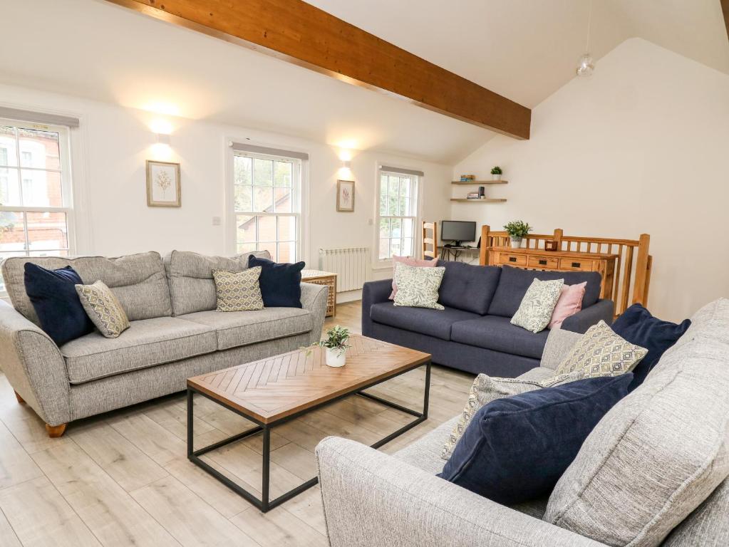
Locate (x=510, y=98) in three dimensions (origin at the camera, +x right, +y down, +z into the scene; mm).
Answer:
(2038, -2440, 6547)

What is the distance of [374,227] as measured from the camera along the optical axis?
6883 mm

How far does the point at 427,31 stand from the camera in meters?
4.34

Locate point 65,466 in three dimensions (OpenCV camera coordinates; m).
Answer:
(-1.46, 0.95, 2.30)

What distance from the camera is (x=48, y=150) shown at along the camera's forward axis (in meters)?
3.97

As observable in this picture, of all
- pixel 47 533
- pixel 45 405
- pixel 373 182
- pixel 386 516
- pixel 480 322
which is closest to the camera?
pixel 386 516

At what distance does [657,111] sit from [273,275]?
216 inches

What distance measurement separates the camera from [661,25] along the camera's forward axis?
5211 millimetres

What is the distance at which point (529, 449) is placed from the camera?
1.04m

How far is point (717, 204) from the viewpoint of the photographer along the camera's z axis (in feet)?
18.9

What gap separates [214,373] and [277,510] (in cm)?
80

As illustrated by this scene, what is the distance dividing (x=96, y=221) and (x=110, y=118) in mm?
927

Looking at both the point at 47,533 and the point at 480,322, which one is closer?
the point at 47,533

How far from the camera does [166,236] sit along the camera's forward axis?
467cm

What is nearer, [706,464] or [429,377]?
[706,464]

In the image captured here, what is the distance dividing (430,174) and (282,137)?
9.85 feet

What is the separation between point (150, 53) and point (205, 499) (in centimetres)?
341

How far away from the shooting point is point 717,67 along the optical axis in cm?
548

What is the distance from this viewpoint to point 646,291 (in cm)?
539

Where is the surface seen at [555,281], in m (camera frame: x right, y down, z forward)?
(1.42, 0.06, 3.50)

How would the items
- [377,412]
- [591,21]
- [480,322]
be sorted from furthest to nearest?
[591,21] > [480,322] > [377,412]

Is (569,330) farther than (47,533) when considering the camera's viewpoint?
Yes

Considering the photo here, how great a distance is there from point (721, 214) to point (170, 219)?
6.39 metres
